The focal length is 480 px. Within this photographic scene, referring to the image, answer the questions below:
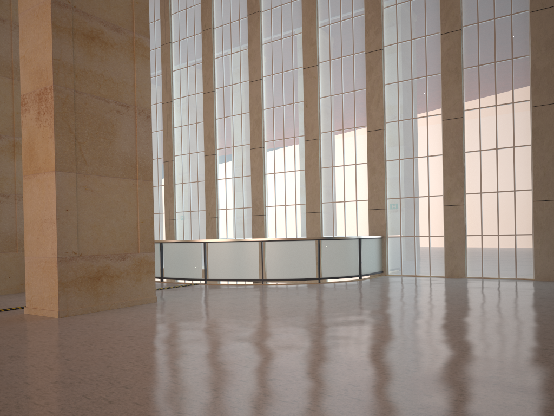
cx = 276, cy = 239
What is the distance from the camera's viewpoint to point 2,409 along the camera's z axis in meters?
5.31

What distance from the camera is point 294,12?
23.7 m

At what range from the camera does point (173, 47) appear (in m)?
28.4

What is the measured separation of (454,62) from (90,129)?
14.5 meters

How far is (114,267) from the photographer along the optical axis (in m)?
12.8

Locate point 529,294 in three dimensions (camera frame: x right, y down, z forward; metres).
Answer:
(7.37, 1.60, 13.96)

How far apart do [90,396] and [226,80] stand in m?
23.0

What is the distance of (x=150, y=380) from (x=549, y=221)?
53.7 ft

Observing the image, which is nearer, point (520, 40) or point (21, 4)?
point (21, 4)

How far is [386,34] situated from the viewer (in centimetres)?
2106

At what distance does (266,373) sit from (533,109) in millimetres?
16253

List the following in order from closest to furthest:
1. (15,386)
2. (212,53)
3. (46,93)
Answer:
(15,386) → (46,93) → (212,53)

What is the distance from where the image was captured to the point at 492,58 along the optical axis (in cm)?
1866

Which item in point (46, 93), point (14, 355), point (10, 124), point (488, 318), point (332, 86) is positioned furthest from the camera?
point (332, 86)

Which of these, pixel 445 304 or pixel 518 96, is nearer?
pixel 445 304

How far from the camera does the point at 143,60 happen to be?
13722 millimetres

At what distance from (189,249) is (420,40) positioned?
13049mm

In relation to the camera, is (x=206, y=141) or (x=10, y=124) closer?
(x=10, y=124)

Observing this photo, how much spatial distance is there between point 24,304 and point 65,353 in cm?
734

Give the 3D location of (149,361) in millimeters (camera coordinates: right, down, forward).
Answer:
(-1938, 1848, 7251)

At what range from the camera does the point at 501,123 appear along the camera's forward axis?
729 inches

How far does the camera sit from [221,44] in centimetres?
2638

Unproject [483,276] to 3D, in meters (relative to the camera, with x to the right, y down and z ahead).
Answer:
(8.20, 1.47, 18.97)
